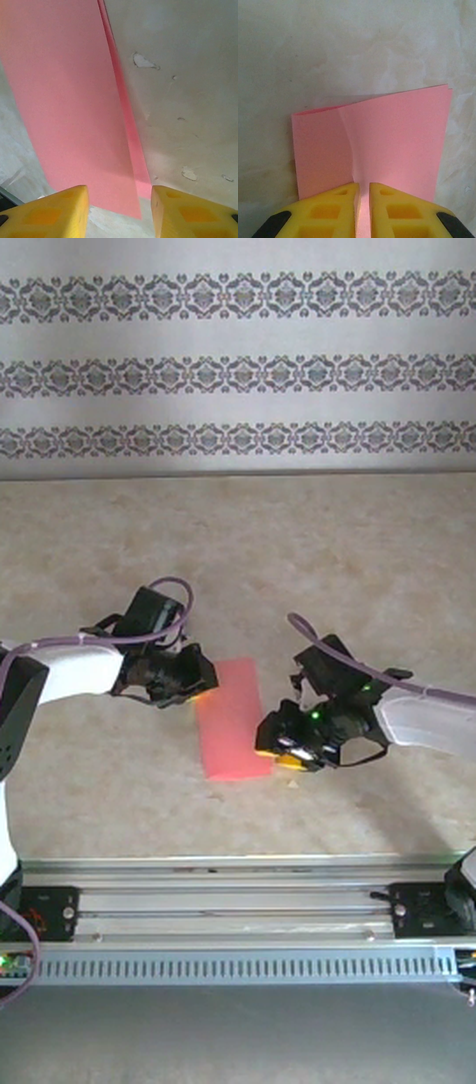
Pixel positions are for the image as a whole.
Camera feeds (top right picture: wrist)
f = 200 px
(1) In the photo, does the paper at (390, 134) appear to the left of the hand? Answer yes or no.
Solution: No.
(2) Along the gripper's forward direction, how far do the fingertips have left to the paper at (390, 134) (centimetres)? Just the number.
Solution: 2.3
